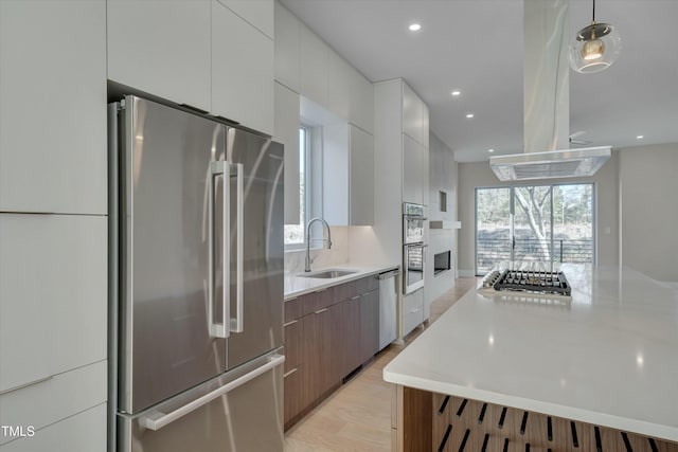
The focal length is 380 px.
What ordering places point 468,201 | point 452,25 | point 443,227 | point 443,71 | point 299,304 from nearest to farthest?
point 299,304
point 452,25
point 443,71
point 443,227
point 468,201

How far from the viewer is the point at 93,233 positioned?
1.17 meters

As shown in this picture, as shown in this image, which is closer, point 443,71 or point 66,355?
point 66,355

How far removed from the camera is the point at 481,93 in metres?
4.48

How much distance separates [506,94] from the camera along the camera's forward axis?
4516mm

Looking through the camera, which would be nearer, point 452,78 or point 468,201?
point 452,78

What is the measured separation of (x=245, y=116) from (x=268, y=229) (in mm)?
538

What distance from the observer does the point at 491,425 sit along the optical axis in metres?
1.29

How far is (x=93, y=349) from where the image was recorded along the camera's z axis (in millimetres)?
1170

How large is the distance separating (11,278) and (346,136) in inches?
115

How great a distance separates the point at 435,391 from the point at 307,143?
3.06 metres

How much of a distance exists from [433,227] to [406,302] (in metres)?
2.36

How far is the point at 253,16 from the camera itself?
1.84 metres

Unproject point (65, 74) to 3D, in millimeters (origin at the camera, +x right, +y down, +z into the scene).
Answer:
(-787, -435, 1089)

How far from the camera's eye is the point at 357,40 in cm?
317

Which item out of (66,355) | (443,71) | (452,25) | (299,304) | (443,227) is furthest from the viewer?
(443,227)

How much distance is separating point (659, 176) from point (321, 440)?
329 inches

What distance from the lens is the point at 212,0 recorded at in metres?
1.60

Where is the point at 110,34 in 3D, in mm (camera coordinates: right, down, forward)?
(-729, -612, 1210)

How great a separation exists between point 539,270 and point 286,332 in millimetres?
2033

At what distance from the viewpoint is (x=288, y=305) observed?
227 centimetres

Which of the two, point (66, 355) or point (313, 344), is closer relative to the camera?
point (66, 355)

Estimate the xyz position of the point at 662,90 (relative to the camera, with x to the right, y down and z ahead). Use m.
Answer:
(3.71, -1.55, 4.34)
